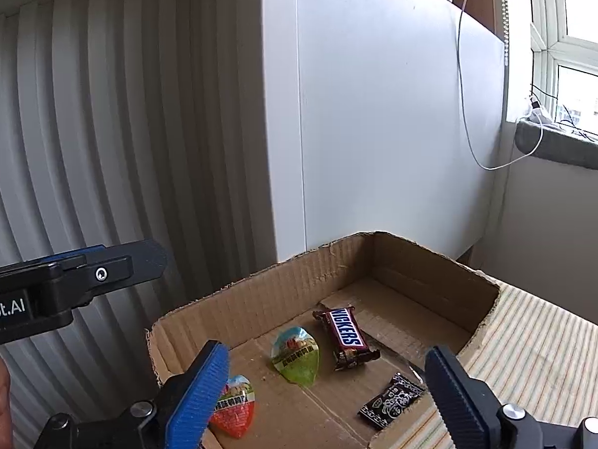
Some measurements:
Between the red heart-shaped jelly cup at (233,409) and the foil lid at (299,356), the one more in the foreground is the red heart-shaped jelly cup.
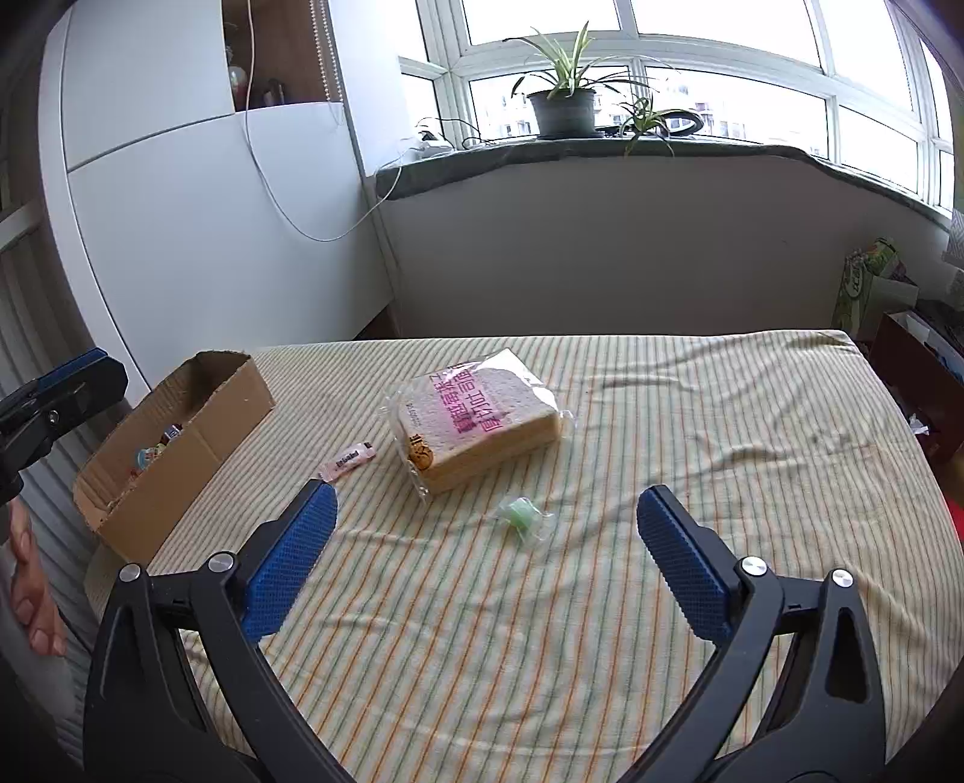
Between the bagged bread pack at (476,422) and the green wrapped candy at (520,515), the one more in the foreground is the green wrapped candy.
